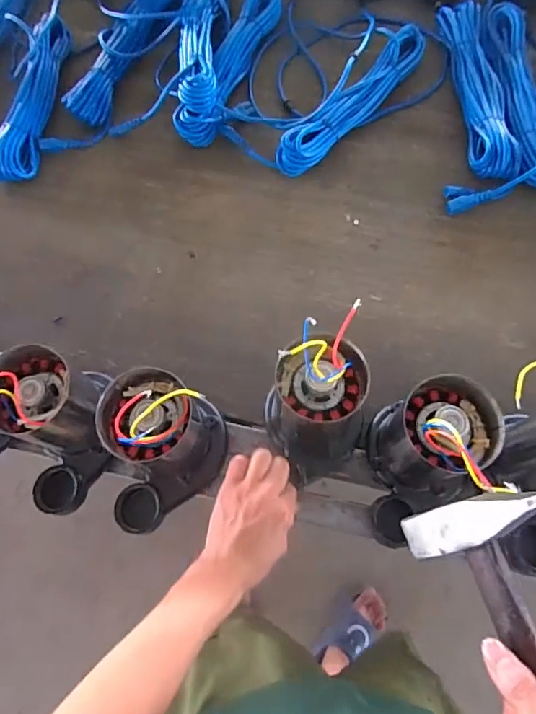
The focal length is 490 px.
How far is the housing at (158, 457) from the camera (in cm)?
52.6
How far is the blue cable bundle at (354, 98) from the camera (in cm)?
78.8
